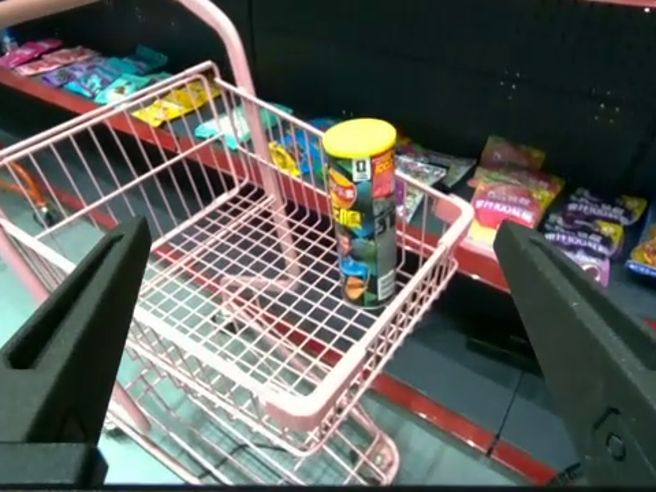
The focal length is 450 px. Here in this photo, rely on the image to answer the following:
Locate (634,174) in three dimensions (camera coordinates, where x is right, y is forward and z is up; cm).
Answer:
(53.5, 82.9, 12.6)

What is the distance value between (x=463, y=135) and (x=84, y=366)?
3.157 ft

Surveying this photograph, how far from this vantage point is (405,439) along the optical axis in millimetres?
988

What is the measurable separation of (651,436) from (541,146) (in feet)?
2.989

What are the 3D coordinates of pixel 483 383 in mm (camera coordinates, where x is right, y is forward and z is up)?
(331, 989, -295)

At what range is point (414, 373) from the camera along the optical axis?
1.007 meters

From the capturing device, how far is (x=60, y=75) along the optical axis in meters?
1.192

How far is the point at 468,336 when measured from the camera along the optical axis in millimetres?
1036

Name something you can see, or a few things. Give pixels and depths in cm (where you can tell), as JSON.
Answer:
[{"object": "cart", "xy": [88, 120]}, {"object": "can", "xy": [361, 212], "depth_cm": 44.1}]

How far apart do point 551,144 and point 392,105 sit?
1.059 feet

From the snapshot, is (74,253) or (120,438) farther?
(74,253)

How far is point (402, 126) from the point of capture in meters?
1.010

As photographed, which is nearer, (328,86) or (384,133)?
(384,133)

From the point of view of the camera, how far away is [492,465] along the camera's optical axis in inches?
36.95

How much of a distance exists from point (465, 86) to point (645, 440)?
913mm

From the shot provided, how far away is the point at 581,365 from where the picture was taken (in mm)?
91

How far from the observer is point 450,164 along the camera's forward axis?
0.913 metres

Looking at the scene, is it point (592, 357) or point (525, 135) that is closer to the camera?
point (592, 357)
